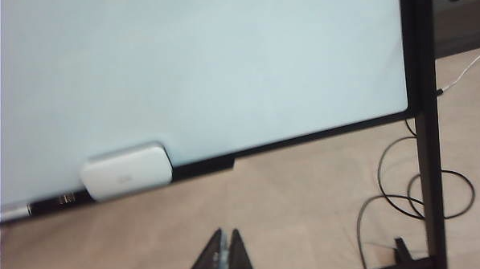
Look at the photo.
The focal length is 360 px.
Quick check: fingertips to the whiteboard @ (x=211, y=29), along the approach axis, how far in centimetres? Use a full sentence. Measured along the approach axis, the fingertips are short of the whiteboard by 39.4 cm.
Which way is the whiteboard from the fingertips, left or right, and how far in centimetres? Use a full sentence. With respect to the gripper tips, the lateral displacement of the whiteboard is 6.6 cm to the left.
